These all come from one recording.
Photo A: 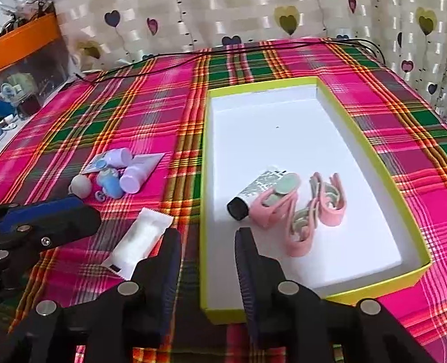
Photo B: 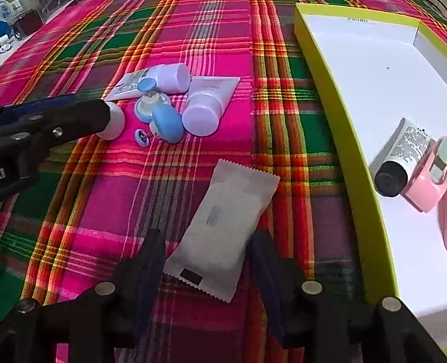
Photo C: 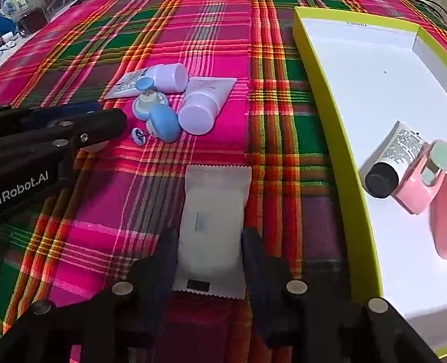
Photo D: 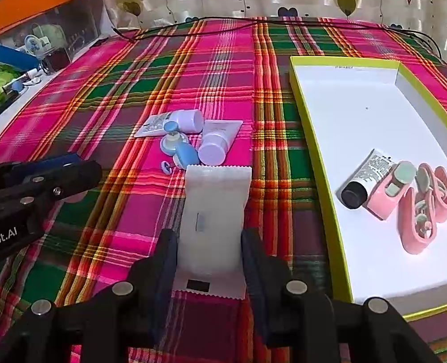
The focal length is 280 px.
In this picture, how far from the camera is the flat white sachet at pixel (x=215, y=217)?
about 13.2 cm

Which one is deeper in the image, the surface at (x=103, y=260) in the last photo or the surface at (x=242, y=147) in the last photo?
the surface at (x=242, y=147) in the last photo

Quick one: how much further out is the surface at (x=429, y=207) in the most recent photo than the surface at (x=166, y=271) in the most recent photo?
about 5.8 cm

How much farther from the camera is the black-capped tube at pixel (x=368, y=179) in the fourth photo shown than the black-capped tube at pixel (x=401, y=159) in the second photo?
5.1 cm

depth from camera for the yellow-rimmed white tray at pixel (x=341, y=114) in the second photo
about 13.7 cm

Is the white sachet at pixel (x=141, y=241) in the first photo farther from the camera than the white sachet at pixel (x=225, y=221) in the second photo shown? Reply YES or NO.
YES

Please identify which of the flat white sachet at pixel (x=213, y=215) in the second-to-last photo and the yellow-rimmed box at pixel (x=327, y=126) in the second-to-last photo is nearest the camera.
the flat white sachet

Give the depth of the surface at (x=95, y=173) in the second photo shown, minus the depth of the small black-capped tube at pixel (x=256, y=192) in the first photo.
-6.1 cm

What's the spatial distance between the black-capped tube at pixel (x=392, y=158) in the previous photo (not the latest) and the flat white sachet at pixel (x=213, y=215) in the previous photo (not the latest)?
about 10.2 cm

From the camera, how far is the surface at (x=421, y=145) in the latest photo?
about 21.5 cm

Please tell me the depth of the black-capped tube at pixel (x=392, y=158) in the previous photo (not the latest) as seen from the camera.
about 13.1 cm

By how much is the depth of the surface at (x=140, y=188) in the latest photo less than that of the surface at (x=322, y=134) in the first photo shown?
7.1 cm

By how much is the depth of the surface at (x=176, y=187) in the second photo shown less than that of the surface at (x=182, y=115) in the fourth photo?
9.4 cm

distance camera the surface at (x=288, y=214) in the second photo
about 13.8 cm

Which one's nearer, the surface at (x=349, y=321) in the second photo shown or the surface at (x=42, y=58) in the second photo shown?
the surface at (x=349, y=321) in the second photo shown

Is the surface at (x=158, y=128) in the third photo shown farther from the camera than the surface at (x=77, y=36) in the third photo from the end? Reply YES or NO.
NO

